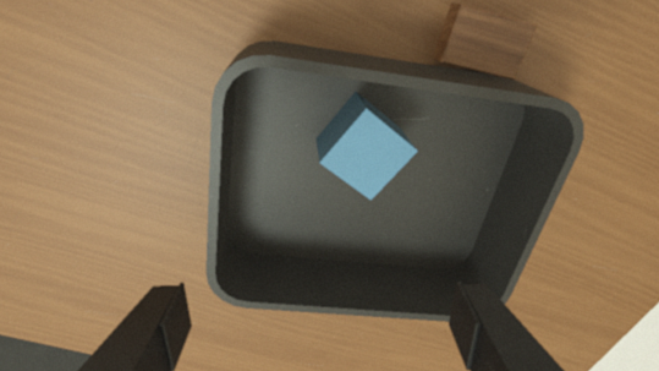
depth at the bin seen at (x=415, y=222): 278 millimeters
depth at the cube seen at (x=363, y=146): 209 millimeters
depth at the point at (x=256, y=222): 267 millimeters
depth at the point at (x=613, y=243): 306 millimeters
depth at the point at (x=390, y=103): 239 millimeters
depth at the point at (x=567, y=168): 213 millimeters
